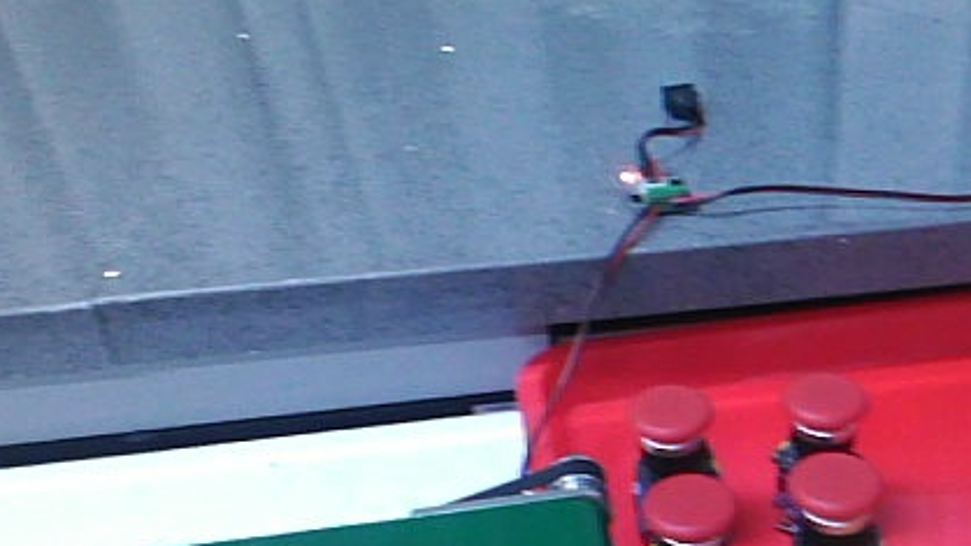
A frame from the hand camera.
> For grasp planning: is the width of the red dome-capped button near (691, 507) less than 0.01 meters?
Options: No | Yes
No
> camera fixed. does the red dome-capped button move left or right to get centred horizontally?
Options: right | left
left
